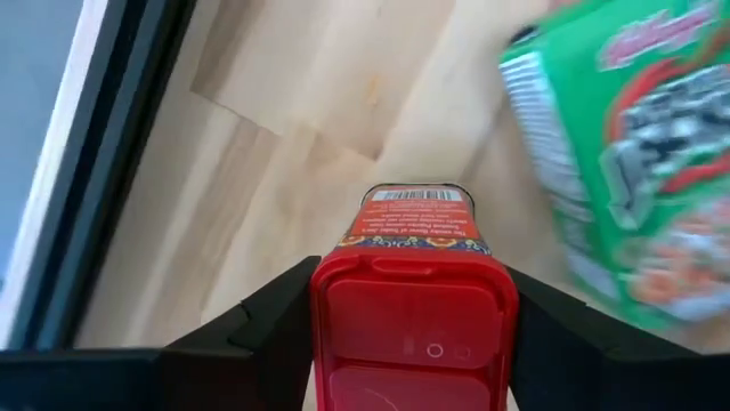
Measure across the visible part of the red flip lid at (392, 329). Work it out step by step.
Actual size ≈ 4.4 cm
Edges: (314, 329), (512, 329)
Size in the image = 512 − 314 = 198 px
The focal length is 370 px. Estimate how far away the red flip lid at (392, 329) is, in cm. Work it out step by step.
Depth = focal length × actual size ÷ size in the image = 370 × 4.4 ÷ 198 = 8.2 cm
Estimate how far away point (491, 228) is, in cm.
17.5
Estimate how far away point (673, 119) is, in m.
0.12
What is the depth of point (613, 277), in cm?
13.6
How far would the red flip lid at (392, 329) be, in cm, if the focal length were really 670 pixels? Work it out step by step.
Depth = focal length × actual size ÷ size in the image = 670 × 4.4 ÷ 198 = 14.9 cm
